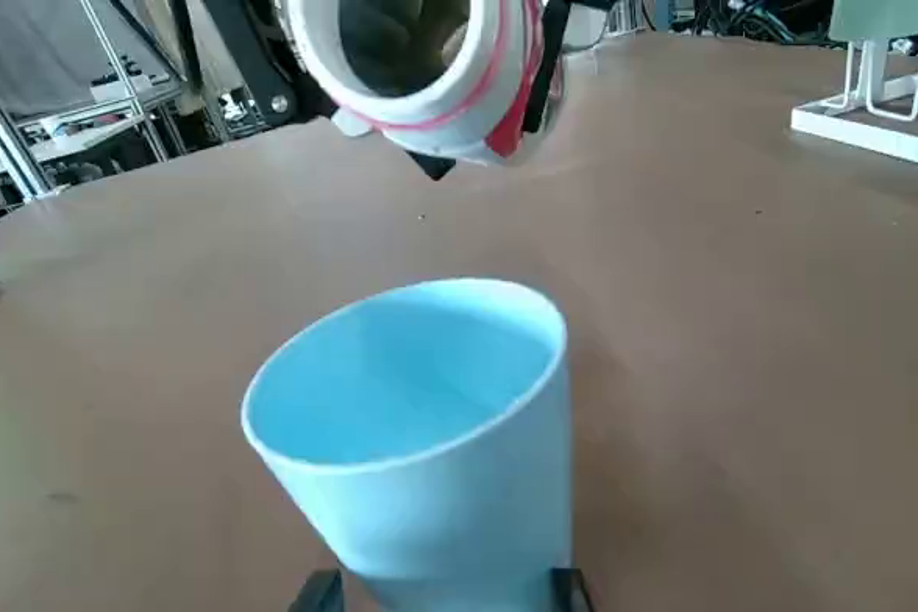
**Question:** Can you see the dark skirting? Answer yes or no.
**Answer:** no

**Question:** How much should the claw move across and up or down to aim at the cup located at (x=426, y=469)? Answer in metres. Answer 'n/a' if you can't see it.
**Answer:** 0.002 metres left; 0.043 metres up

